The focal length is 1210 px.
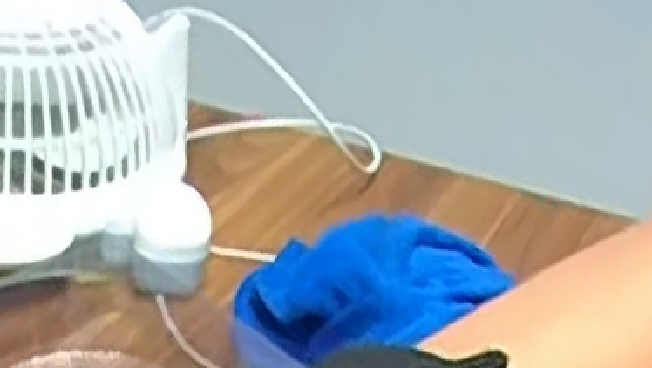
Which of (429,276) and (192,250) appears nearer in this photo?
(429,276)

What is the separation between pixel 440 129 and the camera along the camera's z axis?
2.548 feet

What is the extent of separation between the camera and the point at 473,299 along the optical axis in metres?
0.590

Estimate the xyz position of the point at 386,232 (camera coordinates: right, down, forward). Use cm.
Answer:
(3.2, 2.6, 63.7)

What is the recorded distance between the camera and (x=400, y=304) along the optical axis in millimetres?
580

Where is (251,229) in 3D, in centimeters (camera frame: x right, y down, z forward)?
(-5.5, 3.4, 90.0)

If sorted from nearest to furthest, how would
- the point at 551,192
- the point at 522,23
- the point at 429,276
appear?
the point at 522,23 < the point at 429,276 < the point at 551,192

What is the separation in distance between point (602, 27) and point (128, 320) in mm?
317

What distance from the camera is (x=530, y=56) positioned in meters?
0.601

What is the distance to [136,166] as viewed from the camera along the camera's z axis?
2.382ft

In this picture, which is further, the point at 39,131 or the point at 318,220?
the point at 318,220

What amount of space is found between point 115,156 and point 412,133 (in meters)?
0.203

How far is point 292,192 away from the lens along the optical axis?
87.7 centimetres

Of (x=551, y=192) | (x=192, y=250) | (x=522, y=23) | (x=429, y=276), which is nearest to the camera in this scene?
(x=522, y=23)

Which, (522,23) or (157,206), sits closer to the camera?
(522,23)

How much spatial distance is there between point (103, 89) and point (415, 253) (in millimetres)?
215

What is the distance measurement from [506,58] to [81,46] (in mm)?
257

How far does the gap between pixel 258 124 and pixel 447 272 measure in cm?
30.5

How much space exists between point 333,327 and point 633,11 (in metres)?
0.208

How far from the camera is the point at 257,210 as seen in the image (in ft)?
2.925

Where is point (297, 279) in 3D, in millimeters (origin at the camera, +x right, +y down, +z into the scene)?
(-15, 49, 616)

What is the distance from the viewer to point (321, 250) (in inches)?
24.77

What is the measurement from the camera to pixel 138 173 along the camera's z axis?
0.723 meters
